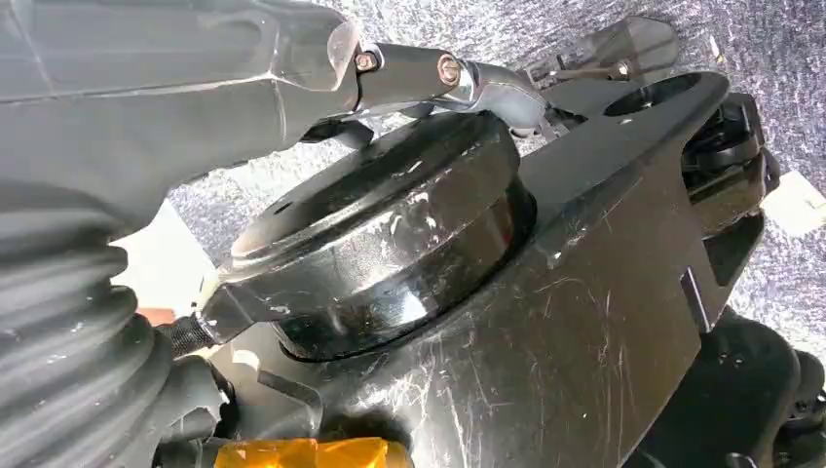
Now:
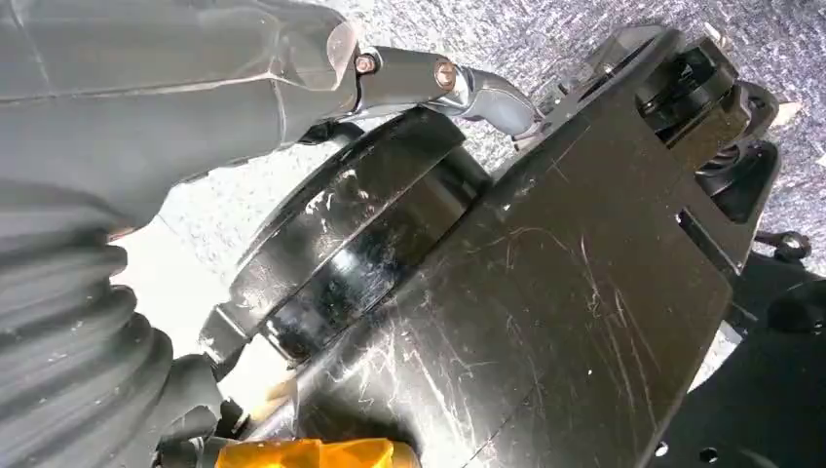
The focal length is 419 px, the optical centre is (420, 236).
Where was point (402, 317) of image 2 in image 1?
[444, 355]
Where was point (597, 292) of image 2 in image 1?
[608, 344]
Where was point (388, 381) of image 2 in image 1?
[416, 413]
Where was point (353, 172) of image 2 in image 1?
[425, 195]
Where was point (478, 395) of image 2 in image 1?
[493, 432]
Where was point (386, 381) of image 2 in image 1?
[414, 413]
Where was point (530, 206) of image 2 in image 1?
[576, 256]
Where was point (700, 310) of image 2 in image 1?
[676, 365]
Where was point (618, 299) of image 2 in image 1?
[621, 352]
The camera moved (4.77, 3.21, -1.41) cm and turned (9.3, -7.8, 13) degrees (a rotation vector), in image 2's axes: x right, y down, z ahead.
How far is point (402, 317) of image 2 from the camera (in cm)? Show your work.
Same point in image 1: (444, 355)
Lens distortion: small
With the camera's turn undone = (444, 355) rotated by (-9.3, 7.8, -13) degrees = (542, 420)
Parallax in x = 542 - 402 = 140 px
Pixels from centre = 542 - 420 = 122 px
Depth = (focal length × move right - pixels from centre × move ahead) / parallax = (419 × 4.77 - 122 × (-1.41)) / 140 = (1998.63 - (-172.02)) / 140 = 2170.65 / 140 = 15.5 cm
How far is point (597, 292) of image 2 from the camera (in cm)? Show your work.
Same point in image 1: (608, 344)
Lens distortion: small
With the camera's turn undone = (608, 344) rotated by (-9.3, 7.8, -13) degrees = (725, 373)
Parallax in x = 725 - 597 = 128 px
Pixels from centre = 725 - 420 = 305 px
Depth = (focal length × move right - pixels from centre × move ahead) / parallax = (419 × 4.77 - 305 × (-1.41)) / 128 = (1998.63 - (-430.05)) / 128 = 2428.68 / 128 = 19.0 cm
